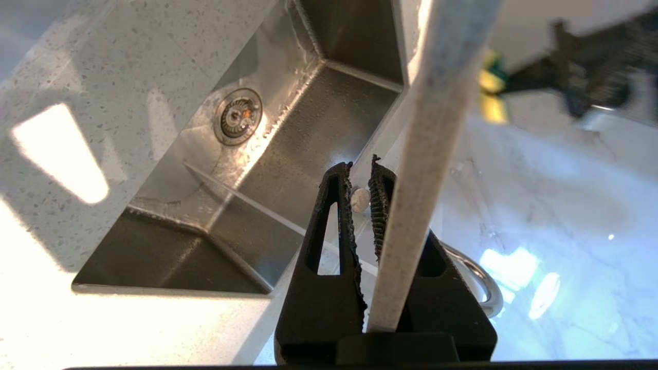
Operator: Guess how far the spot at pixel column 485, row 147 is from the lens.
Robot: about 73.9 cm
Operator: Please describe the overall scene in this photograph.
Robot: The view shows a stainless steel sink set into a pale speckled countertop, with black gripper jaws in the foreground. A pale strip crosses the view close to the camera, and a blurry dark object with a yellow part appears in the upper right. Bright patches of light fall on the counter and on the pale surface at the right.
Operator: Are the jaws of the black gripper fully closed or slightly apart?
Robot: The jaws are slightly apart.
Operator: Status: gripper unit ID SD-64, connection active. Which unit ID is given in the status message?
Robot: The unit ID given is SD-64.
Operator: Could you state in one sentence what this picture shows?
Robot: The picture shows a black gripper in front of a metal sink in a light speckled counter.
Operator: which is deeper the drain at column 238, row 115 or the spot at pixel column 54, row 346
Robot: the drain at column 238, row 115
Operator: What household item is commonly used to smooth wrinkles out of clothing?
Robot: A clothes iron
